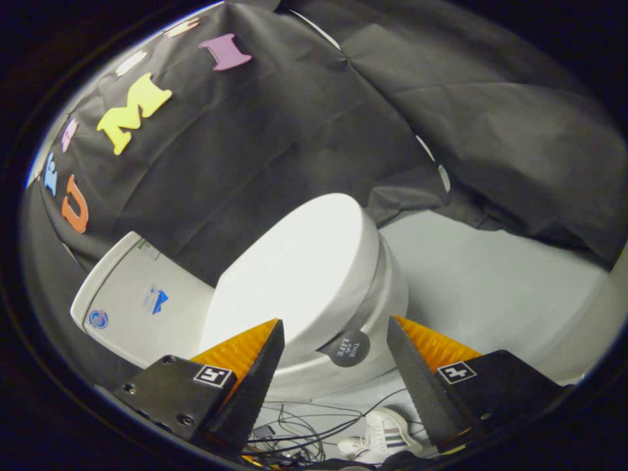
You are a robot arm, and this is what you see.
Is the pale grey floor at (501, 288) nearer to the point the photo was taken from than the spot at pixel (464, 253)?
yes
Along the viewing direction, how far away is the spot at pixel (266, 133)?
Depth: 78.2 centimetres.
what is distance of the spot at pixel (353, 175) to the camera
I'd estimate 93.2 centimetres.
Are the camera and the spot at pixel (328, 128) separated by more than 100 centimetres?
no
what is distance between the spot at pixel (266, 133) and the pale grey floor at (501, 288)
Best guess: 108.6 centimetres.
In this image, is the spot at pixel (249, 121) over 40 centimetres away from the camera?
yes
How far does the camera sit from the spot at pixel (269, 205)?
I'd estimate 97.9 centimetres.
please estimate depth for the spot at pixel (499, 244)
Somewhere near 52.7 centimetres.
